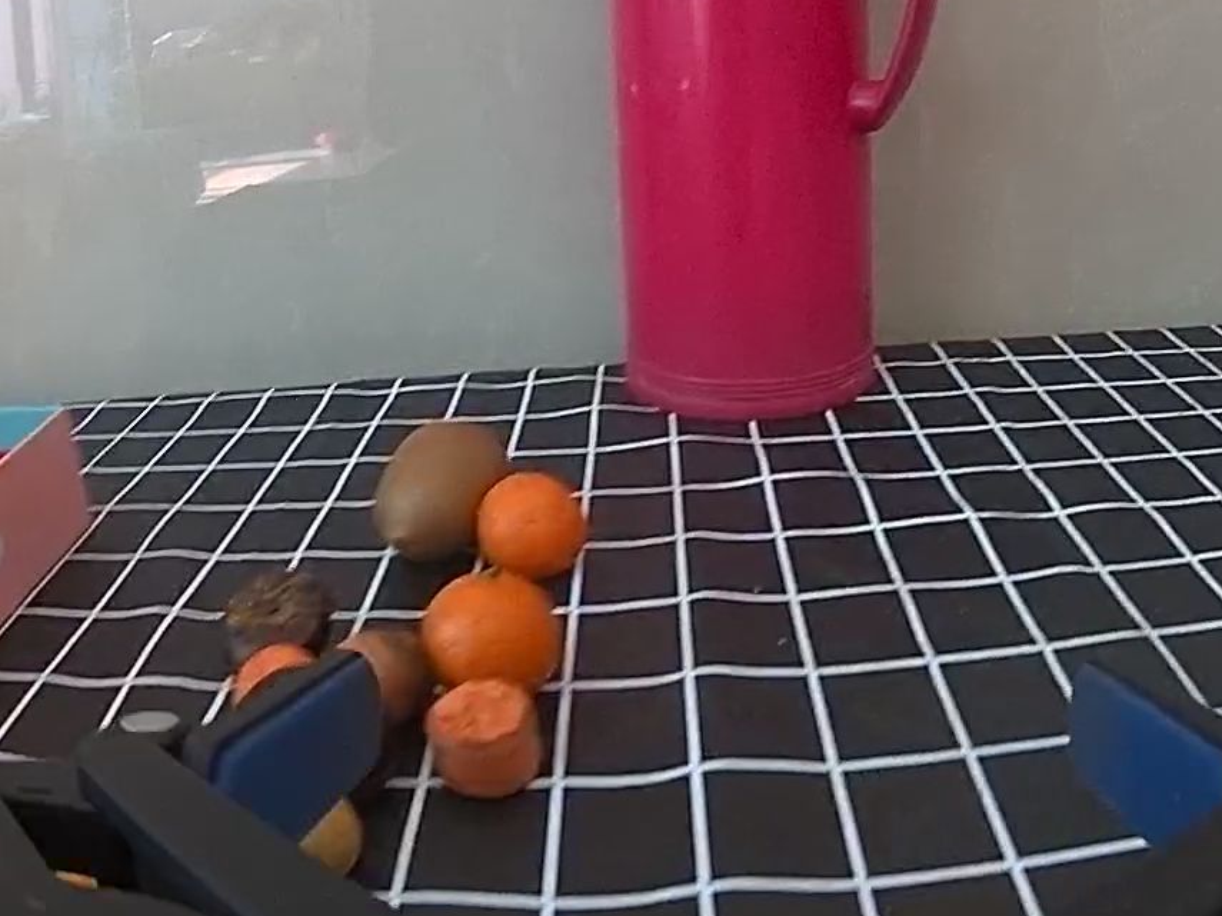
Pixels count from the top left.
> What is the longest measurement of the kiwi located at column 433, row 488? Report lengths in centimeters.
I'd say 5.7 cm.
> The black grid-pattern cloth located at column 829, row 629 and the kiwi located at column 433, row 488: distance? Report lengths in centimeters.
15.3 cm or so.
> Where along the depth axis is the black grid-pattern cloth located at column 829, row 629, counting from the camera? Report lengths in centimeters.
Estimated at 34.8 cm.
